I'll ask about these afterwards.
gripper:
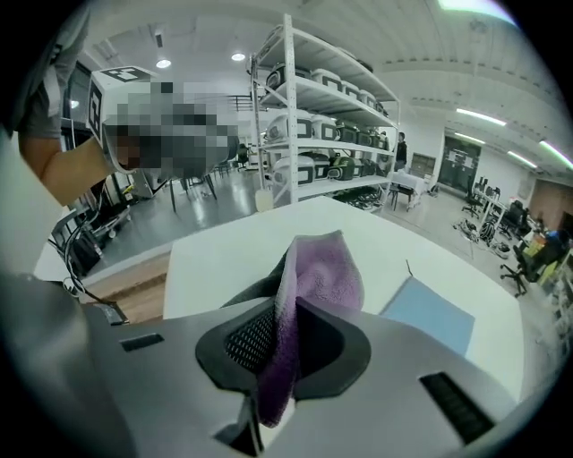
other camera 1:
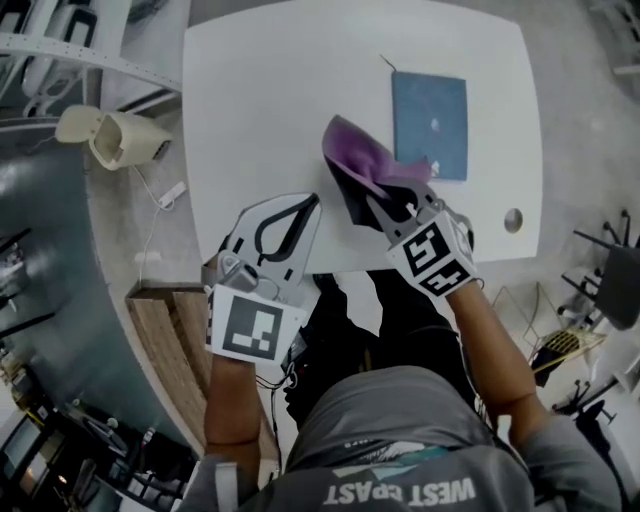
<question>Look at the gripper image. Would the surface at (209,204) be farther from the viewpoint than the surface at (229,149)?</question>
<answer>yep</answer>
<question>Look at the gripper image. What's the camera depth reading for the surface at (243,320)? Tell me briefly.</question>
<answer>From the lens, the surface at (243,320) is about 0.067 m away.</answer>
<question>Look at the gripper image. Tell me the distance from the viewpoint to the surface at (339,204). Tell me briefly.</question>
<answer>The surface at (339,204) is at a depth of 0.501 m.</answer>
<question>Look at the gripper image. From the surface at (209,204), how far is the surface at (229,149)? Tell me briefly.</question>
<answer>Between the surface at (209,204) and the surface at (229,149), the distance is 2.365 m.</answer>
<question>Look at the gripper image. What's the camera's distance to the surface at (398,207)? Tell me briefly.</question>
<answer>The z-distance from the camera to the surface at (398,207) is 2.368 m.</answer>
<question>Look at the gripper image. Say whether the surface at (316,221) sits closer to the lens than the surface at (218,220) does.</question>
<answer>yep</answer>
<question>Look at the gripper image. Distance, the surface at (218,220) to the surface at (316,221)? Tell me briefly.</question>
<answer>The real-world distance between the surface at (218,220) and the surface at (316,221) is approximately 1.508 m.</answer>
